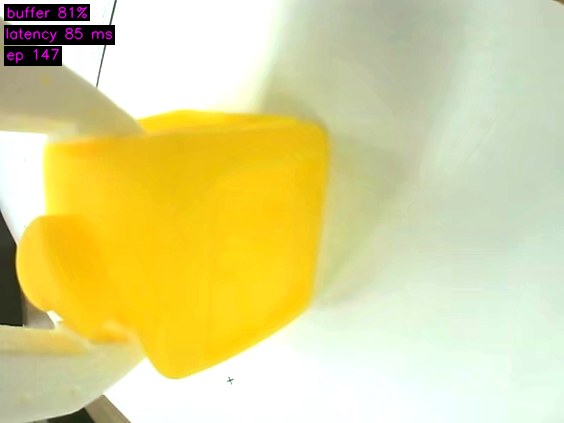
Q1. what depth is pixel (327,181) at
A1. 6.2 inches.

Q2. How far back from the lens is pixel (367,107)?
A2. 5.6 inches.

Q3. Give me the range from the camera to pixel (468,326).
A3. 5.1 inches.

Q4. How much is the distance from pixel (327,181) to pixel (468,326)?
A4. 3.2 inches.

